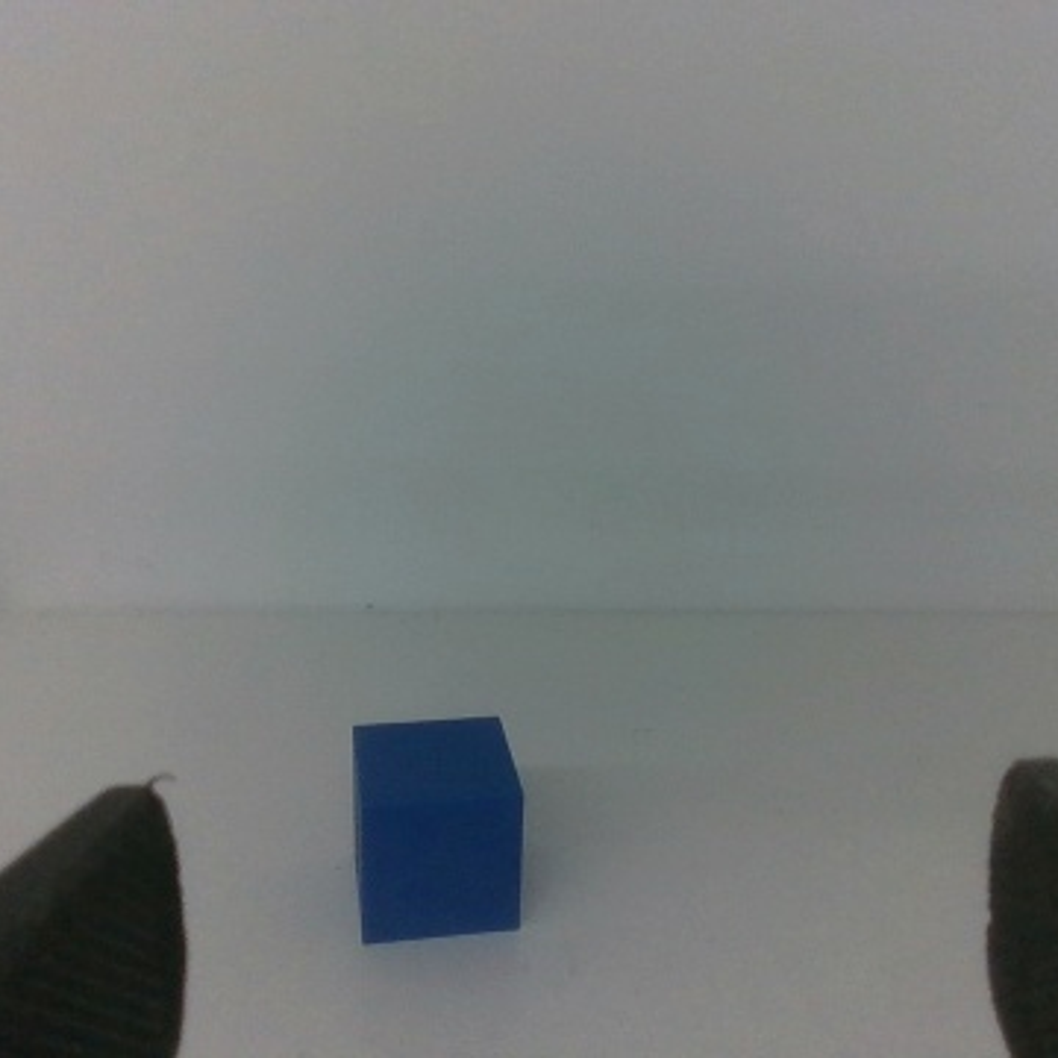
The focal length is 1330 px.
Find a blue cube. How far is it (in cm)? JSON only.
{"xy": [433, 765], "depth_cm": 42.4}
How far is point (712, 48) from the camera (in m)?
0.560
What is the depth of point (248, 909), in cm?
43.9
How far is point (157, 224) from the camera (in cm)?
57.6
